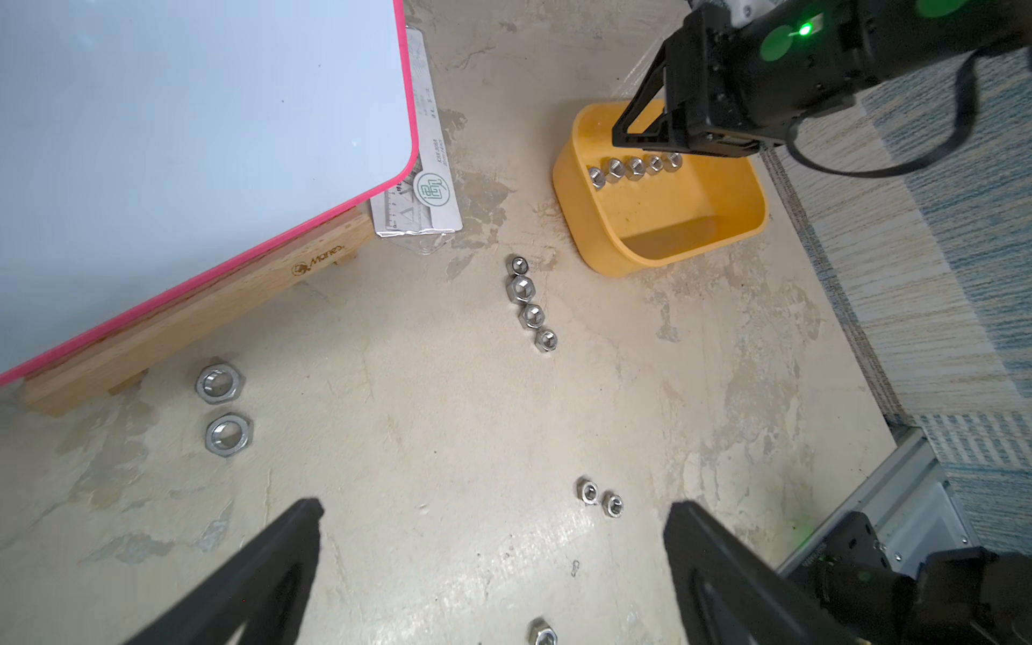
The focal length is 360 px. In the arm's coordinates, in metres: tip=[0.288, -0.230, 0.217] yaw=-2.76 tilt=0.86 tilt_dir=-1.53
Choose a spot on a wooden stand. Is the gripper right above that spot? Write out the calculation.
Wooden stand: pixel (195, 319)
Going straight down, the gripper lands at: (409, 472)
Error right in the image ≈ -0.128 m
Error up in the image ≈ 0.081 m
Image right, in the arm's axes = (cos(yaw), sin(yaw)) = (cos(-2.76), sin(-2.76)) = (-0.928, -0.372)
Image up, in the arm's axes = (-sin(yaw), cos(yaw)) = (0.372, -0.928)
Move = error right × image right + error up × image up = -0.128 × (-0.928, -0.372) + 0.081 × (0.372, -0.928) = (0.149, -0.028) m
New position = tip + move = (0.288, -0.230) + (0.149, -0.028) = (0.437, -0.258) m
Distance to move = √(0.149² + (-0.028)²) = 0.152 m
Lined up (within 0.02 m)? 0.152 ≥ 0.02, so no
